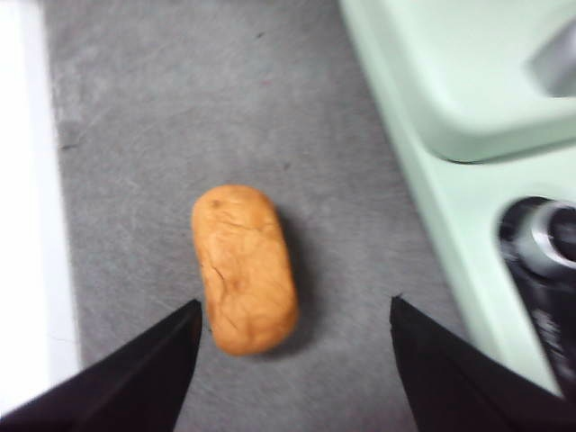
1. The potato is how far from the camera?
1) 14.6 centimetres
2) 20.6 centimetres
2
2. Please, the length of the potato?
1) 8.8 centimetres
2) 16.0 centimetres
1
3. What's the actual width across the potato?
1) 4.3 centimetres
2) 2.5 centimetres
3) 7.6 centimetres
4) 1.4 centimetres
1
